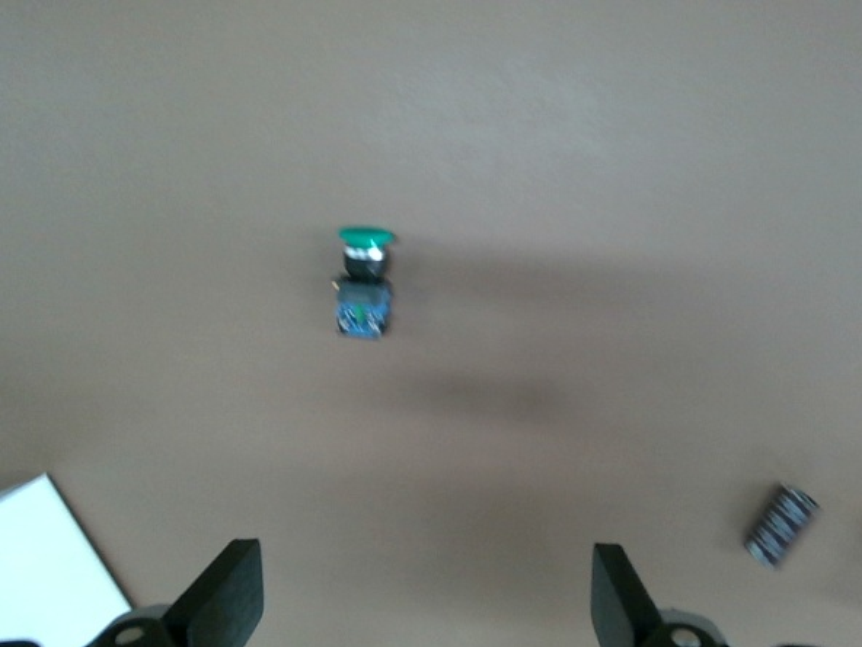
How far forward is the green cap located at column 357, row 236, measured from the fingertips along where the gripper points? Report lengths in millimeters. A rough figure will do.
The green cap located at column 357, row 236: 255 mm.
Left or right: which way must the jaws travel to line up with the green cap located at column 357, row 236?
Left, I think.
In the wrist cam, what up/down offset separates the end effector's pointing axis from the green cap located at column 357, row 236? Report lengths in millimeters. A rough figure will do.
Offset is 114 mm up.
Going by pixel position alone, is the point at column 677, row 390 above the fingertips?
Yes.
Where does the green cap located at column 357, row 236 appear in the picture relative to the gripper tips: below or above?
In the picture, the green cap located at column 357, row 236 is above the gripper tips.
